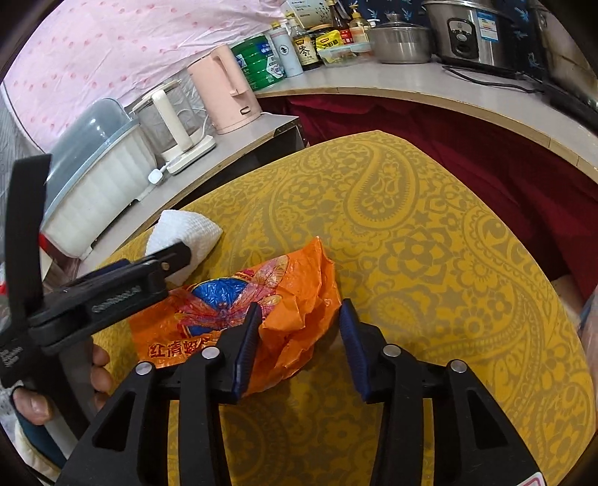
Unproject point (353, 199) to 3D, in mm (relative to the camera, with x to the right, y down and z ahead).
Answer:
(42, -41, 180)

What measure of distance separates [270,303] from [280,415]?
6.2 cm

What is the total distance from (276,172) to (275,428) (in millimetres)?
234

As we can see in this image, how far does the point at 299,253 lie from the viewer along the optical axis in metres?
0.14

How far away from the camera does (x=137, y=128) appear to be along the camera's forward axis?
0.40 meters

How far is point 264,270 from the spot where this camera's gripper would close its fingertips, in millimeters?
36

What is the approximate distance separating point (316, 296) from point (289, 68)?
788mm

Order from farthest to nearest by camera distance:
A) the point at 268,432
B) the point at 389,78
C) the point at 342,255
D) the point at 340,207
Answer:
the point at 389,78 > the point at 340,207 > the point at 342,255 > the point at 268,432

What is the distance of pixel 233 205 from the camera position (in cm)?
23.1

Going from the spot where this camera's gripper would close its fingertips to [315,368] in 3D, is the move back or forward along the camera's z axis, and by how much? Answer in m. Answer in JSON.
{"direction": "back", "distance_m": 0.020}

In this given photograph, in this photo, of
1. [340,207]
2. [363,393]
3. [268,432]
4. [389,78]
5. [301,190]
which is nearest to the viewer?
[363,393]

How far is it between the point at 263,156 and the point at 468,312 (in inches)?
19.11

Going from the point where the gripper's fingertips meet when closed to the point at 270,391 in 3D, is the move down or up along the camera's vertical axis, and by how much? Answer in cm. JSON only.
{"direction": "down", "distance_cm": 3.8}

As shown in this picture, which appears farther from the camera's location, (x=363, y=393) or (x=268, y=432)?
(x=268, y=432)

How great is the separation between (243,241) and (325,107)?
0.42 metres

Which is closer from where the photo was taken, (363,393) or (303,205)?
(363,393)

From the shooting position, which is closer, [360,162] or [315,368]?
[315,368]

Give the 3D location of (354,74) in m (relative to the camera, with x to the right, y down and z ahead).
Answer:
(0.120, -0.396, 0.399)

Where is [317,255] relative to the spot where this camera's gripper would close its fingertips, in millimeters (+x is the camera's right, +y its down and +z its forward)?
(9, -34, 3)

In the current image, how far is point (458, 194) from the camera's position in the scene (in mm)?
148

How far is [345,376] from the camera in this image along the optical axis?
102mm

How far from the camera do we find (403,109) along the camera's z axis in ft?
0.99

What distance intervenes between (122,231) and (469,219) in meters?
0.59

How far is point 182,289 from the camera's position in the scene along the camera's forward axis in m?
0.15

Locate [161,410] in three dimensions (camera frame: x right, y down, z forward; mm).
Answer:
(-49, 56, 56)

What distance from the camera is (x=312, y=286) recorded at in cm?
12.2

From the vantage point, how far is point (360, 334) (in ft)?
0.28
